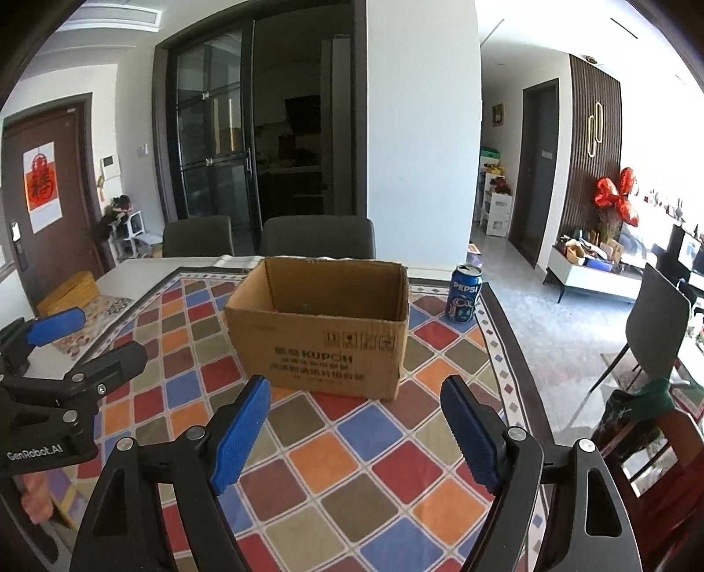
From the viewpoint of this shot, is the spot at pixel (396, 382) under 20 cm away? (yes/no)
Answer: no
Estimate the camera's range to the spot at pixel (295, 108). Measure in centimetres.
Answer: approx. 279 cm
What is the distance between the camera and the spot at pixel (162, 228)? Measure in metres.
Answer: approx. 1.68 m
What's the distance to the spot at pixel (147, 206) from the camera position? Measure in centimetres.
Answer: approx. 157 cm
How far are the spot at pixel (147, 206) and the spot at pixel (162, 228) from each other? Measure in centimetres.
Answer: approx. 24 cm
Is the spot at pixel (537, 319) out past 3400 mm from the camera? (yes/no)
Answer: no
